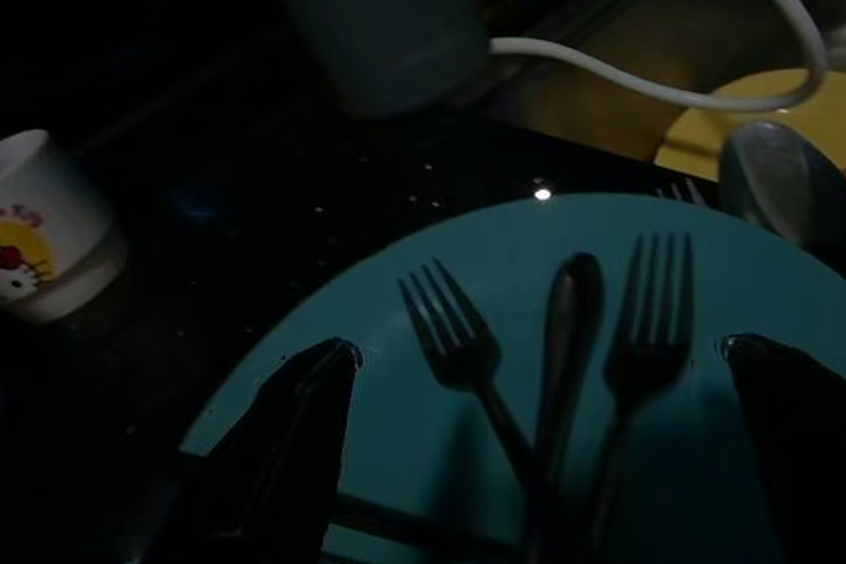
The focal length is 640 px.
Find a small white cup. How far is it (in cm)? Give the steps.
Position in the image: (53, 244)
Edge pixels: (53, 146), (53, 319)
Apparent size = 319 - 146 = 173 px
True size ≈ 9.5 cm
Depth = focal length · true size / apparent size = 640 · 9.5 / 173 = 35.1 cm
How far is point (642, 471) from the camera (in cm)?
17.5
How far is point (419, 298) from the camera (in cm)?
24.6
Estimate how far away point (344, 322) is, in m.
0.25
